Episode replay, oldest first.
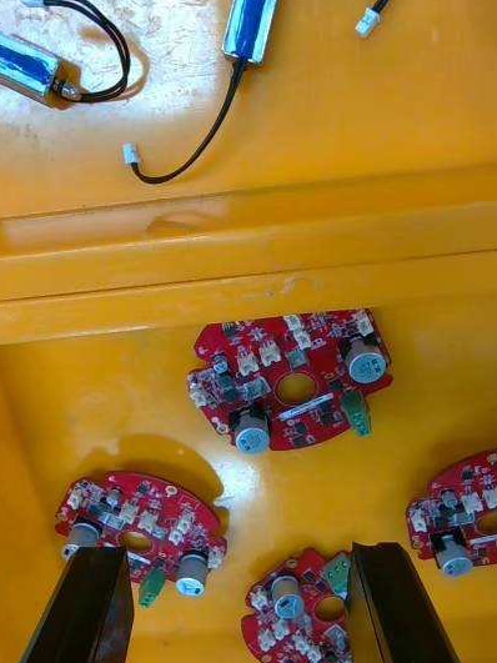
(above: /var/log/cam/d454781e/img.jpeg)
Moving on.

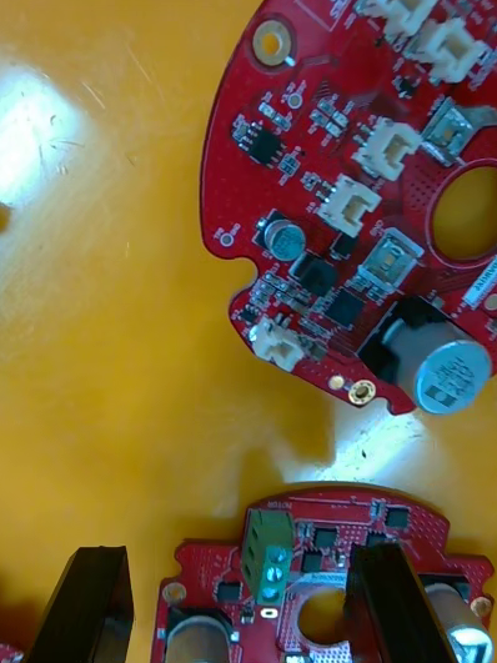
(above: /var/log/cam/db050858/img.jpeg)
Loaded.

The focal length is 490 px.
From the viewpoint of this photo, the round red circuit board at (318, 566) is 12.5 centimetres away.
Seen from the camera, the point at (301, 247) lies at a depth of 8.3 centimetres.
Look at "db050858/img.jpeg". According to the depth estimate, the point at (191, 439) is 11.7 centimetres from the camera.
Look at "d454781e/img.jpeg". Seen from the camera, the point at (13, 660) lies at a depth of 23.7 centimetres.
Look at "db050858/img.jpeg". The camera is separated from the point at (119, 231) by 9.8 centimetres.
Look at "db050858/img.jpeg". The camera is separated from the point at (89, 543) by 12.6 centimetres.
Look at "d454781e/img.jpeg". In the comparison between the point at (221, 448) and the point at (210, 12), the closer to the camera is the point at (210, 12).
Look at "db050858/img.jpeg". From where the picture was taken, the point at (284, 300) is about 9.3 centimetres away.
